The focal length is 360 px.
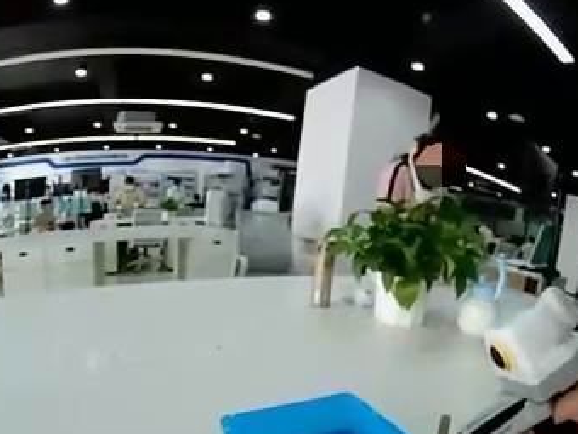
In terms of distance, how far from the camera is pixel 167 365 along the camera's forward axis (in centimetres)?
54.3

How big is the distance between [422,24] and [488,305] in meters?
2.540

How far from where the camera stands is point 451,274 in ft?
2.434

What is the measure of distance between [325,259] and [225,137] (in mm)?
4845

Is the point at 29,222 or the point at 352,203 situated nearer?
the point at 352,203

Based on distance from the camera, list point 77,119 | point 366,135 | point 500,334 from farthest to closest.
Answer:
point 77,119
point 366,135
point 500,334

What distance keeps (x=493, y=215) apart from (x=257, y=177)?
369.6 cm

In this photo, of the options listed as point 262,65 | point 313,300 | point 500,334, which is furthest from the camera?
point 262,65

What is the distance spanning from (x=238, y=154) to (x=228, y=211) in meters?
2.268

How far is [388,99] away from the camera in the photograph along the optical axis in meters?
3.232

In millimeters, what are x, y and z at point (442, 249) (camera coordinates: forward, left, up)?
(745, -339, -60)

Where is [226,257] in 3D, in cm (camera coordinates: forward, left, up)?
(283.2, 49.5, -31.3)

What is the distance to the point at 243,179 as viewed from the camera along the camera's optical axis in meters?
5.514

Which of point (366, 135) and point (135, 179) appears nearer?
point (366, 135)

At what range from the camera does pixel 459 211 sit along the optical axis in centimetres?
78.6

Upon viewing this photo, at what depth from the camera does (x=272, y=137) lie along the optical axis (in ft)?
17.985

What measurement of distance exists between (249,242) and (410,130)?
1891 millimetres

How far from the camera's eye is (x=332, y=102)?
11.257 feet

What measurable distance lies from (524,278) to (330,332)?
76.59 inches

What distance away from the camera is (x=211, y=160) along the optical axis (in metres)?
5.470

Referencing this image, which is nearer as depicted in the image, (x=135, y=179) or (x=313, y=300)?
(x=313, y=300)

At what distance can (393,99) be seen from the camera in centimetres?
325.7

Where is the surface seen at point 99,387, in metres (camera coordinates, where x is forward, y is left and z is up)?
(0.446, 0.297, -0.232)
